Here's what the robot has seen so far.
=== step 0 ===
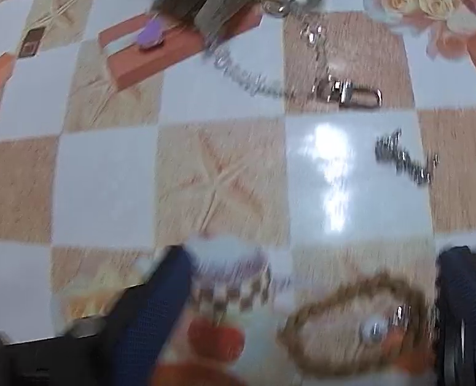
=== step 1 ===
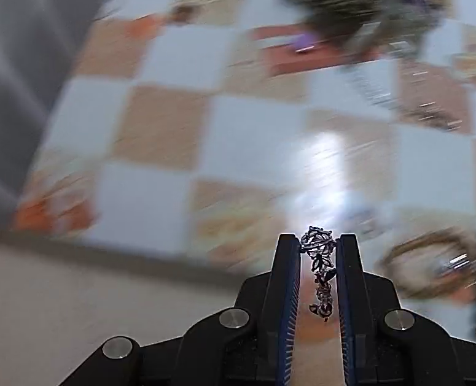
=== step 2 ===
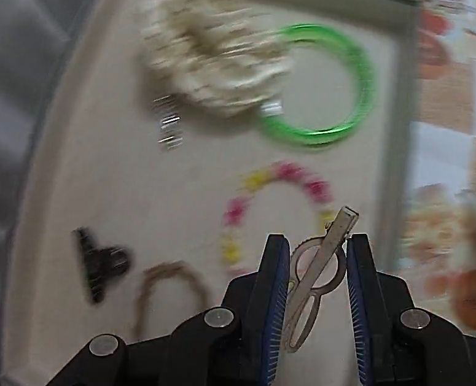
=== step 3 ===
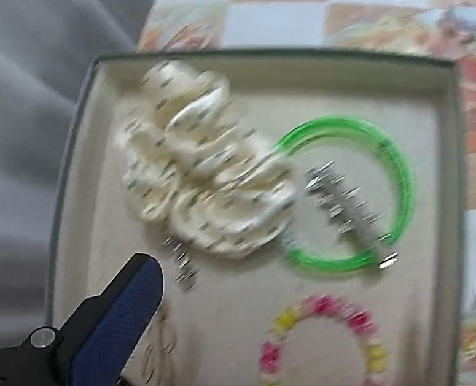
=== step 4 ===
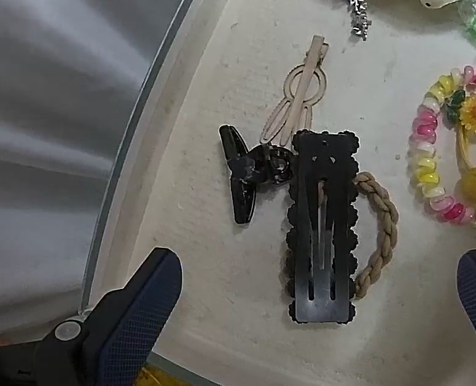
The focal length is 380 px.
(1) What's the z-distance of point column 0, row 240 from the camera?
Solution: 43.4 centimeters.
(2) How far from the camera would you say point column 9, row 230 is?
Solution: 45.2 centimeters.
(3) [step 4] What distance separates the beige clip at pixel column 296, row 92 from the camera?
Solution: 16.9 centimeters.
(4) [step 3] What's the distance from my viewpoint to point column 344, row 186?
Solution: 19.0 centimeters.
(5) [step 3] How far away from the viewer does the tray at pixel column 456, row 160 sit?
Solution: 15.1 centimeters.
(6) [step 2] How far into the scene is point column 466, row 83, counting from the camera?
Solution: 22.5 centimeters.
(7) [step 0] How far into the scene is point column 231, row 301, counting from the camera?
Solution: 17.1 centimeters.
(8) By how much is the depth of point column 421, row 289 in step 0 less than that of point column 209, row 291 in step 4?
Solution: 2.7 centimeters.
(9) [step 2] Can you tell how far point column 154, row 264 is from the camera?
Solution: 21.6 centimeters.
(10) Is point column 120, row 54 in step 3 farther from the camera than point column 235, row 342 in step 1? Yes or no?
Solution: Yes.
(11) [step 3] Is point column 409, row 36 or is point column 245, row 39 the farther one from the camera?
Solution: Point column 245, row 39.
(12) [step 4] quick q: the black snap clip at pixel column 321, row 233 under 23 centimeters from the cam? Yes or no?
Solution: Yes.
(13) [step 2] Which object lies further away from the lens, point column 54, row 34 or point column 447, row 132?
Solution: Point column 54, row 34.
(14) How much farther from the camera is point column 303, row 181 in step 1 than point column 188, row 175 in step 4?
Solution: 5.9 centimeters.
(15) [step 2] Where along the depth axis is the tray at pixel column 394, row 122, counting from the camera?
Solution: 21.8 centimeters.
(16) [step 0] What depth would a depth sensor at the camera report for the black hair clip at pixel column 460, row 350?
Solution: 13.8 centimeters.
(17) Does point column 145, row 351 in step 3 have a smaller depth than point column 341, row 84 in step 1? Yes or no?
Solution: Yes.
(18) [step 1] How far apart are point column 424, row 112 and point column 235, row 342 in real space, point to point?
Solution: 24.6 centimeters.
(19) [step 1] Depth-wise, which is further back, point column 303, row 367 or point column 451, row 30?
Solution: Point column 451, row 30.
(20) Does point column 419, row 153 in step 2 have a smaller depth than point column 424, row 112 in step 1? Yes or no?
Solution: Yes.
